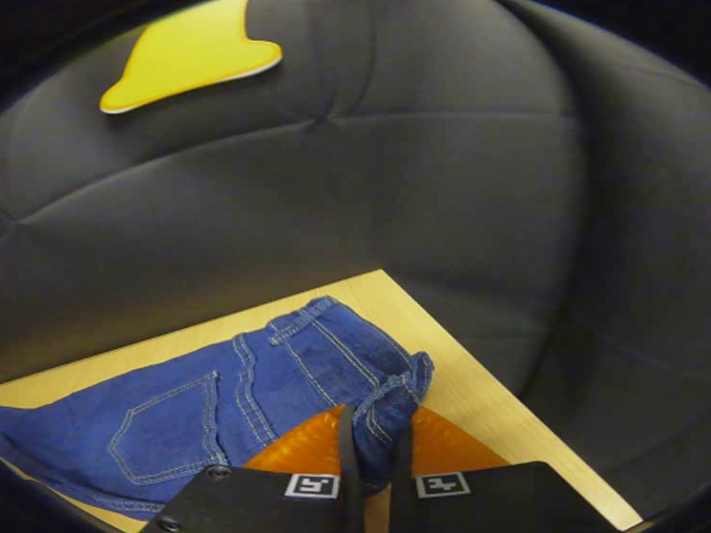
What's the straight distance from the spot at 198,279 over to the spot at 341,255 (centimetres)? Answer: About 15.2 cm.
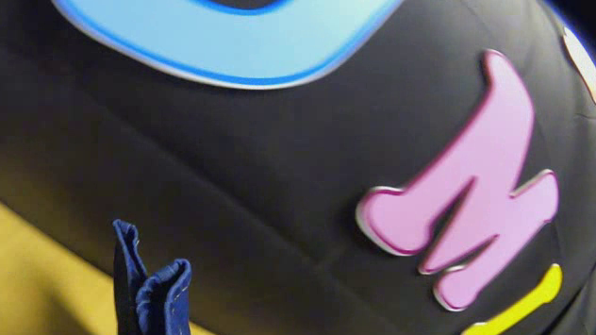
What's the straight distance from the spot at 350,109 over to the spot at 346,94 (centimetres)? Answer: About 1.4 cm.
